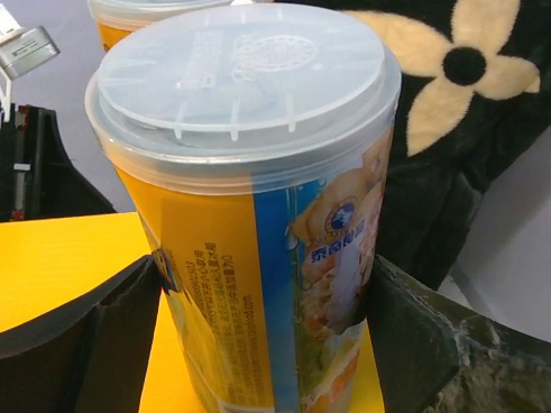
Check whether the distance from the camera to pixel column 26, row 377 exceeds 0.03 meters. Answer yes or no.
yes

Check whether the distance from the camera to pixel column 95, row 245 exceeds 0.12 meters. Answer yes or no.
yes

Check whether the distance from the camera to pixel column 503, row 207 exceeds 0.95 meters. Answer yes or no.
no

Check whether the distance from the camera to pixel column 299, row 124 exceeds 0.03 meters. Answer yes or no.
yes

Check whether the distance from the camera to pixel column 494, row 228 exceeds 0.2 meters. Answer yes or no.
yes

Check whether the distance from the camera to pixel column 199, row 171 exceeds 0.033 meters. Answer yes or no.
yes

